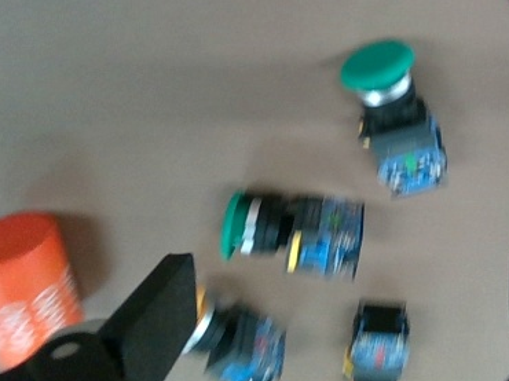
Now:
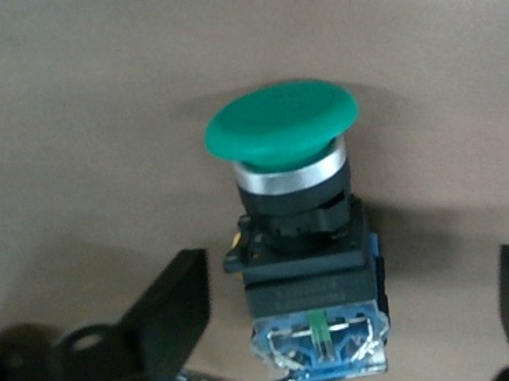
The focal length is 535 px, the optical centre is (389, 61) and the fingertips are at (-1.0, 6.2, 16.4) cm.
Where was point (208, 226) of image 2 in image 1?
[345, 121]
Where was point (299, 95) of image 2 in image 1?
[384, 51]
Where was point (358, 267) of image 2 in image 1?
[426, 133]
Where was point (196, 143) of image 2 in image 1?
[333, 81]
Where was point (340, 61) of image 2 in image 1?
[403, 26]
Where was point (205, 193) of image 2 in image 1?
[341, 105]
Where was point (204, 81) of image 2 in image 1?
[330, 47]
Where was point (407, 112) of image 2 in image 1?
[442, 49]
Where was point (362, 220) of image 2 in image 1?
[425, 110]
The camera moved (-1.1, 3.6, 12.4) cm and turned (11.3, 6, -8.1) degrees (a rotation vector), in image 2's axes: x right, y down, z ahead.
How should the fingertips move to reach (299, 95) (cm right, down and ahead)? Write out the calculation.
Match in image 1: (384, 51)
Lens distortion: small
With the camera's turn undone = (384, 51) rotated by (-11.3, -6, 8.1) degrees = (321, 153)
Parallax in y = 153 - 95 = 58 px
Pixels from centre = 153 - 61 = 92 px
Depth = (focal length * move down - pixels from centre * move ahead) / parallax = (535 * 3.6 - 92 * 12.4) / 58 = (1926 - 1140.8) / 58 = 785.2 / 58 = 13.5 cm
Right of the camera = (x - centre x) * depth / focal length = (299 - 389) * 13.5 / 535 = -2.3 cm
Down from the camera = (y - centre y) * depth / focal length = (95 - 61) * 13.5 / 535 = 0.9 cm
From the fingertips = (right, down, depth) - fingertips = (-2.3, 0.9, 13.5) - (-1.0, 6.2, 16.4) = (-1.3, -5.3, -2.9) cm
Between the fingers? no
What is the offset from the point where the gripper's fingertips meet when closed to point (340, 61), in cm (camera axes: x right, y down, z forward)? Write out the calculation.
Match in image 1: (403, 26)
Lens distortion: small
With the camera's turn undone = (403, 26) rotated by (-11.3, -6, 8.1) degrees = (344, 130)
Parallax in y = 130 - 61 = 69 px
Pixels from centre = 130 - 61 = 69 px
Depth = (focal length * move down - pixels from centre * move ahead) / parallax = (535 * 3.6 - 69 * 12.4) / 69 = (1926 - 855.6) / 69 = 1070.4 / 69 = 15.5 cm
Right of the camera = (x - centre x) * depth / focal length = (340 - 389) * 15.5 / 535 = -1.4 cm
Down from the camera = (y - centre y) * depth / focal length = (61 - 61) * 15.5 / 535 = 0.0 cm
From the fingertips = (right, down, depth) - fingertips = (-1.4, 0.0, 15.5) - (-1.0, 6.2, 16.4) = (-0.4, -6.2, -0.9) cm
Between the fingers? no
